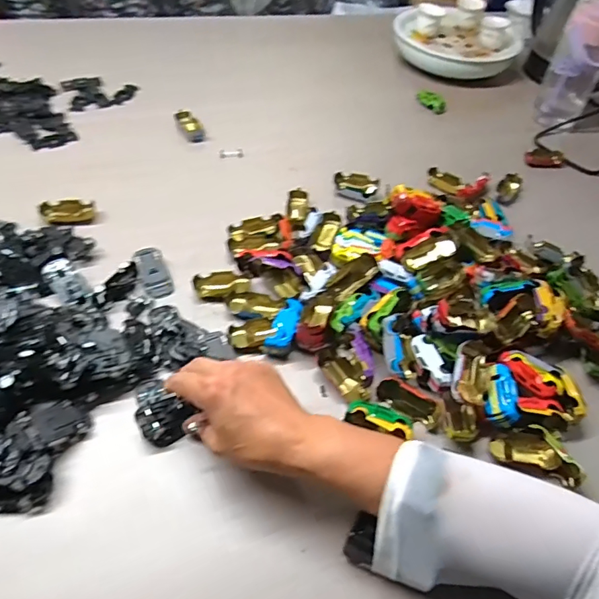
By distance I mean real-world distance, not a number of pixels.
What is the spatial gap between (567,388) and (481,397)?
9.1 centimetres

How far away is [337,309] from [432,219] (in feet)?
0.578

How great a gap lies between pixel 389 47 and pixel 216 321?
2.372 ft

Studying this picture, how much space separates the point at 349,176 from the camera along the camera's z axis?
26.87 inches

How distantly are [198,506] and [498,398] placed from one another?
0.288 meters

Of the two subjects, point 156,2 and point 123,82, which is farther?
point 156,2

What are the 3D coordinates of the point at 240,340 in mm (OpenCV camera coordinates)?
(-61, 44, 502)

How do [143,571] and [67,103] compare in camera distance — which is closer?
[143,571]

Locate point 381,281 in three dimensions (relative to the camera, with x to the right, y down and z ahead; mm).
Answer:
(96, -19, 541)

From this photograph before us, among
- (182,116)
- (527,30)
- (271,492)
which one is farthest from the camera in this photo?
(527,30)

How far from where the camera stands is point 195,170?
729mm

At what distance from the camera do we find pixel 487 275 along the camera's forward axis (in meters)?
0.524

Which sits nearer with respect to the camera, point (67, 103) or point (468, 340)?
point (468, 340)

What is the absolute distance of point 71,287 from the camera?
1.733 ft

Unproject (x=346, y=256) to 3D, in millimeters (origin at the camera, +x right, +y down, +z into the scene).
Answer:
(58, -50, 568)

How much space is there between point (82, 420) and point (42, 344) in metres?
0.075

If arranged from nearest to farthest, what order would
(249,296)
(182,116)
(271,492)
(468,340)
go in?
1. (271,492)
2. (468,340)
3. (249,296)
4. (182,116)

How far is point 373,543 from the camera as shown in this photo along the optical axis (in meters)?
0.340

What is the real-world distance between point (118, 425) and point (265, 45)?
78.7 centimetres

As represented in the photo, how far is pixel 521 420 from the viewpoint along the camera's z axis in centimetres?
43.3

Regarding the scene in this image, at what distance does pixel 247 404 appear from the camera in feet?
1.206

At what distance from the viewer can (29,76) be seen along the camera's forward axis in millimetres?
842

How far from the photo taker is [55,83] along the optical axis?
0.831 meters
